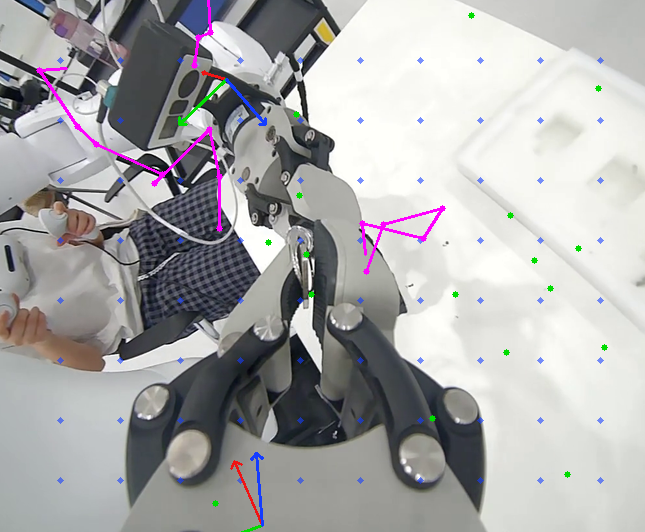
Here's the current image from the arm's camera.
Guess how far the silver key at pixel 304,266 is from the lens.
10.7 cm or so.
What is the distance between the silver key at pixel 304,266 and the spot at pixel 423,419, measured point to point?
approx 5.9 cm
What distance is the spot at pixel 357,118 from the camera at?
Its depth is about 55.9 cm.
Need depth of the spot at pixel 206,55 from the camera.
Close to 16.6 cm.
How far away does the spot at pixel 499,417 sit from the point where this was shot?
Maybe 40.6 cm.
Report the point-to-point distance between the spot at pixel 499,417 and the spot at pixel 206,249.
Somewhere around 71.5 cm.
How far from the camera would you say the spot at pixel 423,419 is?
Estimated at 6.7 cm.
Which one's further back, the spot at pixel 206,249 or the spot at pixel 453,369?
I think the spot at pixel 206,249.
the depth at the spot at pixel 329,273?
It's roughly 9.9 cm from the lens.
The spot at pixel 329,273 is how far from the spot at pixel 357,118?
It comes to 54.2 cm.
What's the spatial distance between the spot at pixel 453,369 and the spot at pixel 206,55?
Close to 45.6 cm.
